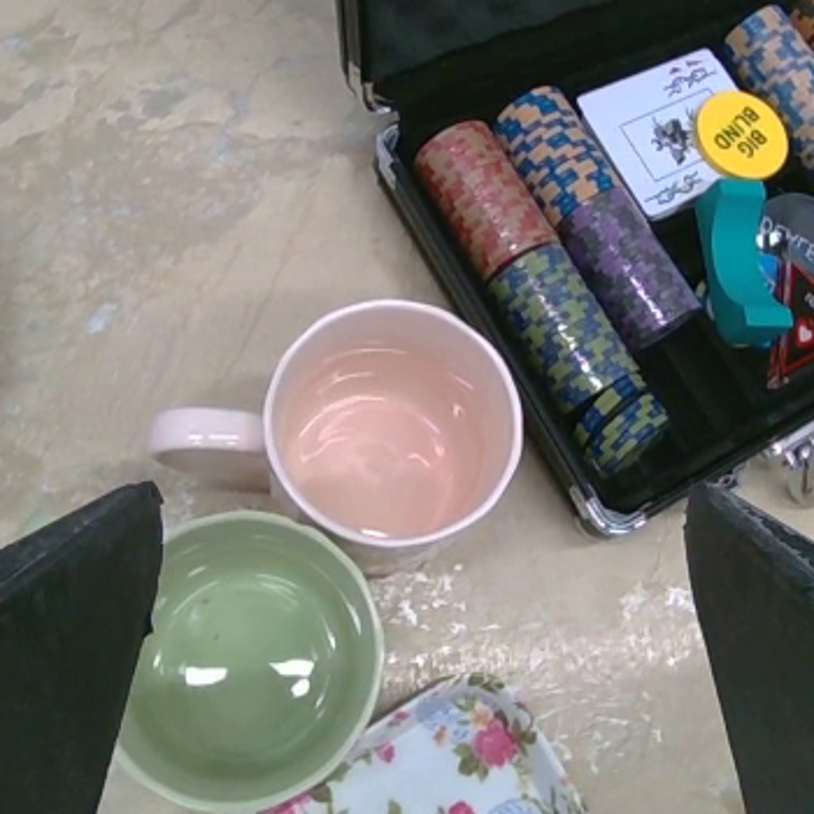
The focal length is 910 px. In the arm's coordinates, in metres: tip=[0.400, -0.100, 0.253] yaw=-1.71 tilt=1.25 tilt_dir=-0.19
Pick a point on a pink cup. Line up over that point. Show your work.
Pink cup: pixel (387, 436)
Where the gripper would land: (354, 626)
Offset right in the image ≈ 0.014 m
Offset up in the image ≈ 0.086 m
Image right, in the arm's axes = (cos(yaw), sin(yaw)) = (cos(-1.71), sin(-1.71)) = (-0.139, -0.990)
Image up, in the arm's axes = (-sin(yaw), cos(yaw)) = (0.990, -0.139)
Move = offset right × image right + offset up × image up = 0.014 × (-0.139, -0.990) + 0.086 × (0.990, -0.139) = (0.083, -0.026) m
Goal = tip + move = (0.400, -0.100) + (0.083, -0.026) = (0.483, -0.126) m
Length of the move = √(0.083² + (-0.026)²) = 0.087 m
Lined up already (within 0.02 m)? 0.087 ≥ 0.02, so no
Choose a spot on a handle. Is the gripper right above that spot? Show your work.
Handle: pixel (194, 440)
Where the gripper would land: (354, 626)
Offset right in the image ≈ -0.055 m
Offset up in the image ≈ 0.057 m
Image right, in the arm's axes = (cos(yaw), sin(yaw)) = (cos(-1.71), sin(-1.71)) = (-0.139, -0.990)
Image up, in the arm's axes = (-sin(yaw), cos(yaw)) = (0.990, -0.139)
Move = offset right × image right + offset up × image up = -0.055 × (-0.139, -0.990) + 0.057 × (0.990, -0.139) = (0.064, 0.047) m
Goal = tip + move = (0.400, -0.100) + (0.064, 0.047) = (0.464, -0.053) m
Length of the move = √(0.064² + 0.047²) = 0.079 m
Lined up (within 0.02 m)? 0.079 ≥ 0.02, so no
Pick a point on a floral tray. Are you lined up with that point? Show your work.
Floral tray: pixel (452, 808)
Where the gripper would land: (354, 626)
Offset right in the image ≈ 0.046 m
Offset up in the image ≈ -0.058 m
Image right, in the arm's axes = (cos(yaw), sin(yaw)) = (cos(-1.71), sin(-1.71)) = (-0.139, -0.990)
Image up, in the arm's axes = (-sin(yaw), cos(yaw)) = (0.990, -0.139)
Move = offset right × image right + offset up × image up = 0.046 × (-0.139, -0.990) + (-0.058) × (0.990, -0.139) = (-0.064, -0.037) m
Goal = tip + move = (0.400, -0.100) + (-0.064, -0.037) = (0.336, -0.137) m
Length of the move = √((-0.064)² + (-0.037)²) = 0.074 m
Lined up (within 0.02 m)? 0.074 ≥ 0.02, so no
